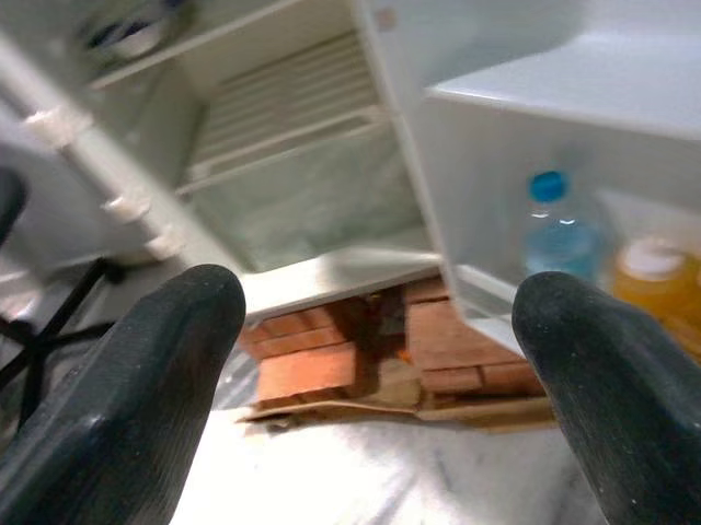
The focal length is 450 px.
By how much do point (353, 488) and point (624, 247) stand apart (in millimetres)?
597

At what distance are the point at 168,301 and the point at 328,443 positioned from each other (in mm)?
819

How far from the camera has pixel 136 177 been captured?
0.588m

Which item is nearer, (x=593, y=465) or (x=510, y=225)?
(x=593, y=465)

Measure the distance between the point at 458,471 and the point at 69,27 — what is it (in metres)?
0.821

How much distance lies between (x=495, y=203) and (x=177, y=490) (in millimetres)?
400

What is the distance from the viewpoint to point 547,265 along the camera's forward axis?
416 mm

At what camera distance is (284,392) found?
83.4 cm

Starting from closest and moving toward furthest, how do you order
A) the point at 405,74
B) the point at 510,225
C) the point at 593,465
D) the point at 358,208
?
the point at 593,465, the point at 405,74, the point at 510,225, the point at 358,208

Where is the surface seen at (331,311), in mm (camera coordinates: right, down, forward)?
(-39, 89, 810)

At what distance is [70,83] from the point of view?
511 mm

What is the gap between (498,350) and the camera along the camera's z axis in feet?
2.108

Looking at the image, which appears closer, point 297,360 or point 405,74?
point 405,74

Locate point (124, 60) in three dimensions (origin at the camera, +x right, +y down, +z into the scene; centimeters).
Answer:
(-28.2, -24.9, 55.0)

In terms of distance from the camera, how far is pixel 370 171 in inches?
25.36

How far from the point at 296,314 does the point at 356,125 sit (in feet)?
1.159

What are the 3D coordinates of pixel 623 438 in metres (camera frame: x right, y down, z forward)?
(0.040, 0.026, 0.066)

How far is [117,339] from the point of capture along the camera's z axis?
66 millimetres

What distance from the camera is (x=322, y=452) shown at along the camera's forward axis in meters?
0.820

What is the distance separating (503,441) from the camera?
73.3cm

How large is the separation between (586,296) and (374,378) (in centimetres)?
81.9

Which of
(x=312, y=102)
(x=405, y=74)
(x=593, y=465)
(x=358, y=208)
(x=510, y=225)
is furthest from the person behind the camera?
(x=358, y=208)

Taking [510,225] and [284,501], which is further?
[284,501]
